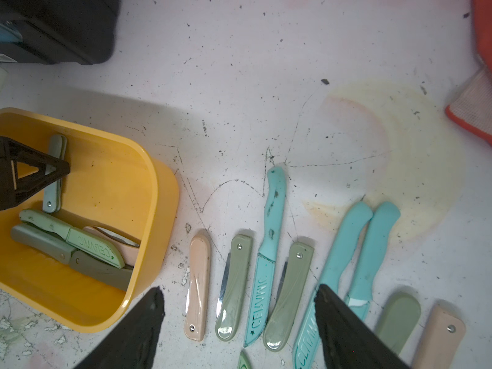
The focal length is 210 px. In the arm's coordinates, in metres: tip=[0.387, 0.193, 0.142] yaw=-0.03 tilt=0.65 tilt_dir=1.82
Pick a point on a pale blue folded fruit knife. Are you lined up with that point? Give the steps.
Pale blue folded fruit knife: pixel (51, 200)
Spot straight below the gripper: (261, 255)
Error right in the picture ~ -0.266 m
Error up in the picture ~ 0.052 m
Picture right, in the arm's axes = (cos(yaw), sin(yaw)) = (cos(-0.03), sin(-0.03)) = (1.000, -0.030)
Picture up, in the arm's axes = (-sin(yaw), cos(yaw)) = (0.030, 1.000)
Move = error right * picture right + error up * picture up = -0.266 * (1.000, -0.030) + 0.052 * (0.030, 1.000) = (-0.264, 0.060) m
Target = tip + move = (0.387, 0.193) + (-0.264, 0.060) = (0.123, 0.253) m
Distance to move = sqrt((-0.264)**2 + 0.060**2) = 0.271 m
Lined up (within 0.02 m)? 0.271 >= 0.02, so no
